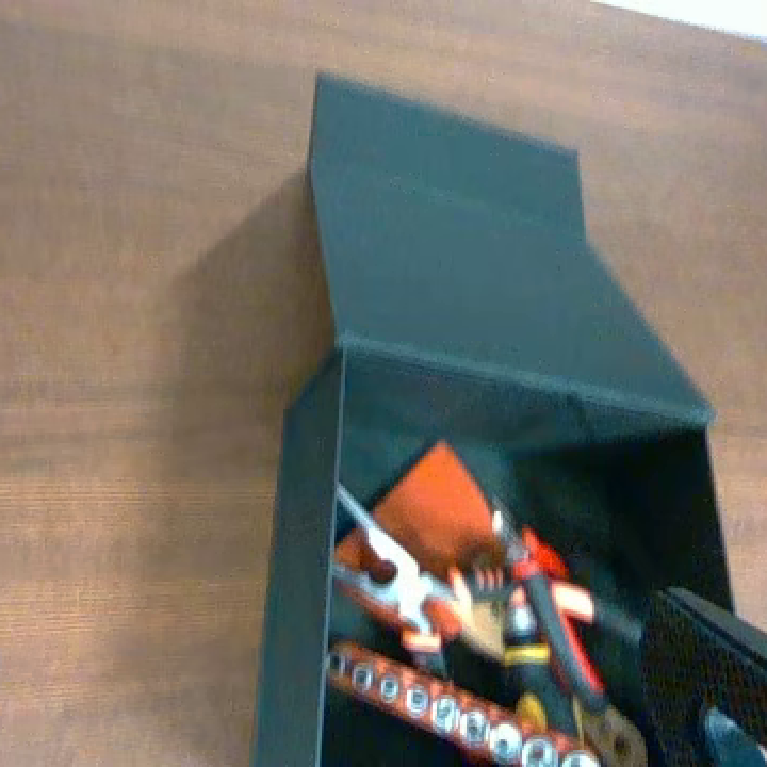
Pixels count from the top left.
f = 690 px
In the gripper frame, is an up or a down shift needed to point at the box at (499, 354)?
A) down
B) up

A

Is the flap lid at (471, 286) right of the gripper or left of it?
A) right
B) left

A

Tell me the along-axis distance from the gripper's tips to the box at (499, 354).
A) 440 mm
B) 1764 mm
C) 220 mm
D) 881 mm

C

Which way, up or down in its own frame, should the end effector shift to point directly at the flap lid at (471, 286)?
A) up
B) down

B

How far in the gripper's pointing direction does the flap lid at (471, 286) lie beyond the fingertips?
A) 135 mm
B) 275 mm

B

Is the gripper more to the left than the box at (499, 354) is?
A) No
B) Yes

B

